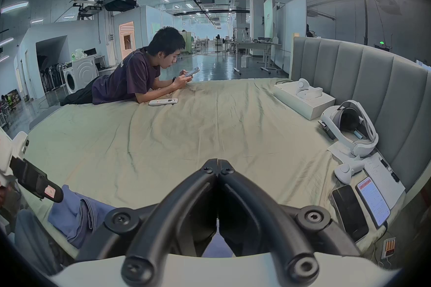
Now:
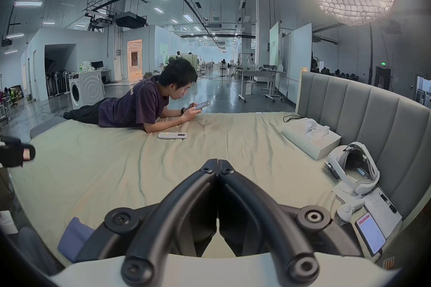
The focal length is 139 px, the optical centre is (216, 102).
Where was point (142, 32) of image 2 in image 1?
[133, 14]
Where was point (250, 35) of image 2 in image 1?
[245, 10]
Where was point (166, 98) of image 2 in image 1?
[156, 68]
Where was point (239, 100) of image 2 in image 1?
[234, 73]
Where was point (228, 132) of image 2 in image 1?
[219, 95]
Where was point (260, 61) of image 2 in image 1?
[255, 34]
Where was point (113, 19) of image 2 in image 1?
[102, 5]
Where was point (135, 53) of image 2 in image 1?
[127, 36]
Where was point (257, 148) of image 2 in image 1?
[247, 108]
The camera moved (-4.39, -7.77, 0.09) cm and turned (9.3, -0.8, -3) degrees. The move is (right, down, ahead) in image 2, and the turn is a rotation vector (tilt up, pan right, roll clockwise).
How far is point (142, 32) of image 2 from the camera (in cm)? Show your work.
Same point in image 1: (133, 14)
Lens distortion: too large to triangulate
Estimated depth ≈ 611.4 cm
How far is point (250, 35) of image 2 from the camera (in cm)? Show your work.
Same point in image 1: (245, 10)
Lens distortion: too large to triangulate
Estimated depth ≈ 629.8 cm
